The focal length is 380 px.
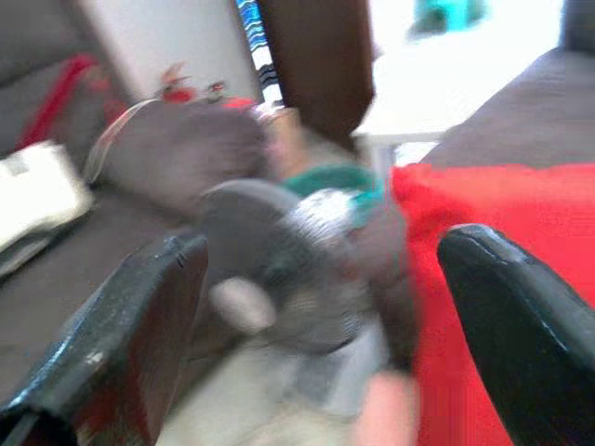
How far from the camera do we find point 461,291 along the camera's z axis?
0.09 m

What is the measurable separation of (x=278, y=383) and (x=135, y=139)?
66.3 centimetres

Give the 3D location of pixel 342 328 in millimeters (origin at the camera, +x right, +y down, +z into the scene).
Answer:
(65, 161, 577)

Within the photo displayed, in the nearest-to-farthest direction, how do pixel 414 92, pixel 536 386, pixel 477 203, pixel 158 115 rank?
pixel 536 386, pixel 477 203, pixel 158 115, pixel 414 92

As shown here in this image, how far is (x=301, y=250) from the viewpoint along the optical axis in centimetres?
52.3

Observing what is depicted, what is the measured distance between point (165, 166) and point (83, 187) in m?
0.30

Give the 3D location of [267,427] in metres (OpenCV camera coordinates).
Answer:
(-0.072, 0.450, 0.825)

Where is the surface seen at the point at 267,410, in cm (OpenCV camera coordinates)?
(-7.5, 42.5, 85.4)

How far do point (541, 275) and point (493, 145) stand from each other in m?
0.47

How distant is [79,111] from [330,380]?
35.00 inches

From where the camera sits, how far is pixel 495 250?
8.1 cm

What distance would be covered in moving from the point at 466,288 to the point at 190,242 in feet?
0.22

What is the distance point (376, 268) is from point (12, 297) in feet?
2.25

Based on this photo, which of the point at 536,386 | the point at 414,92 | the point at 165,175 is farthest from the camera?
the point at 414,92

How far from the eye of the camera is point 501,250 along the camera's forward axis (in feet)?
0.26

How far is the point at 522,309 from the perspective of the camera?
68mm

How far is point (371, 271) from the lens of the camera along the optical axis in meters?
0.42

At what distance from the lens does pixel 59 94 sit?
0.89m

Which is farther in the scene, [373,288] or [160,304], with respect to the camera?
[373,288]

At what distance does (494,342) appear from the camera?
78mm

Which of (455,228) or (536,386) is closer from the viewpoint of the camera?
(536,386)

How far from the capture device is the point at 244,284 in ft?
1.87
